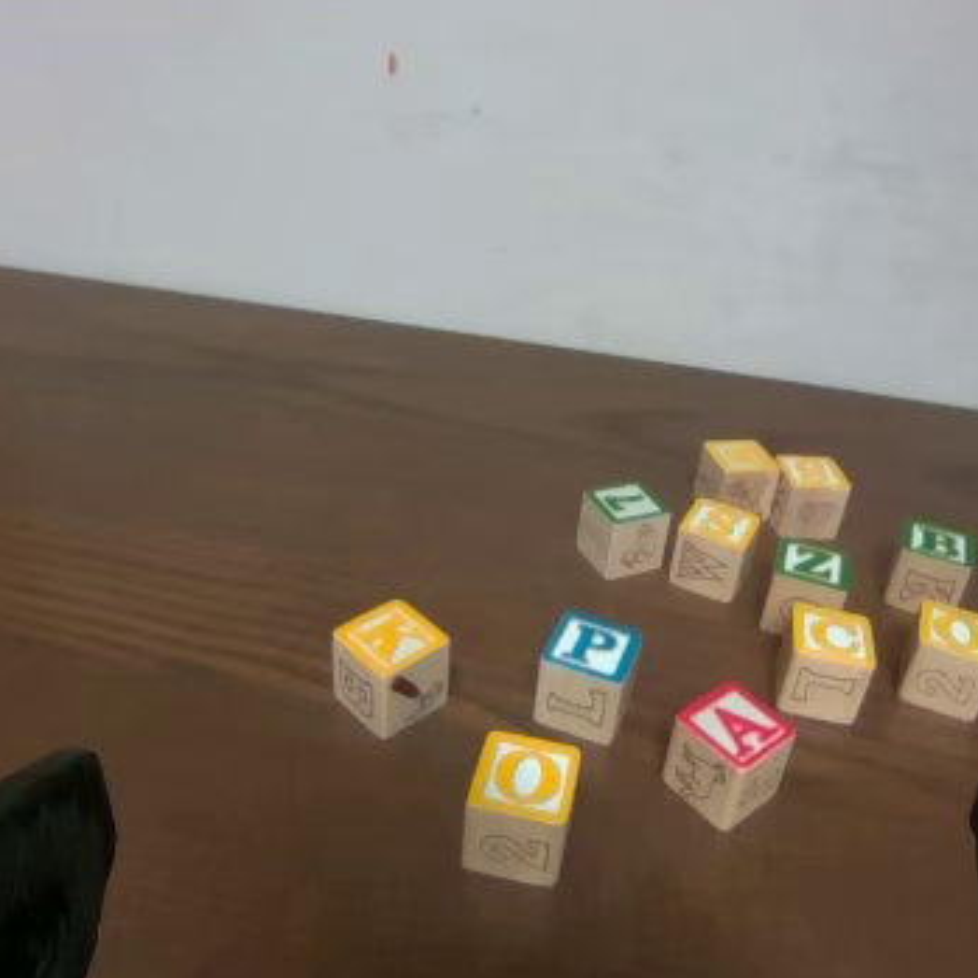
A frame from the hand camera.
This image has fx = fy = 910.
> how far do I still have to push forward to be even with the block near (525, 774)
13.4 cm
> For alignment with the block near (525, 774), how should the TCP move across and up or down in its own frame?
0.3 cm left / 12.6 cm down
